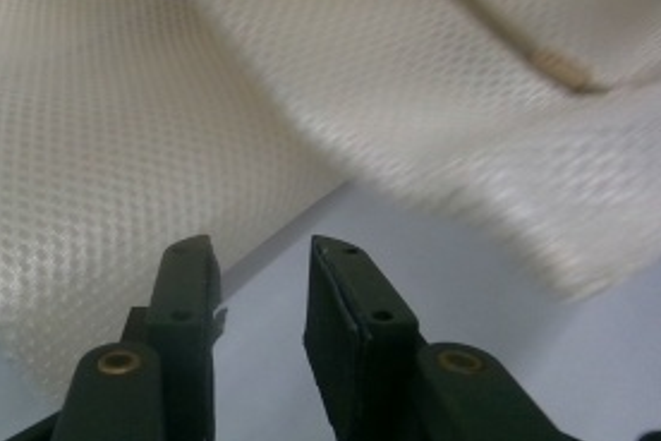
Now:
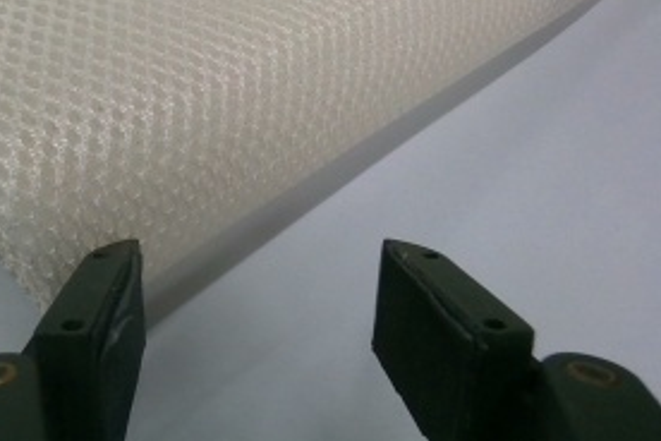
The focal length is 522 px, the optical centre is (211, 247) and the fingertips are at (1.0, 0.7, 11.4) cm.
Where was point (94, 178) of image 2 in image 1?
[60, 283]
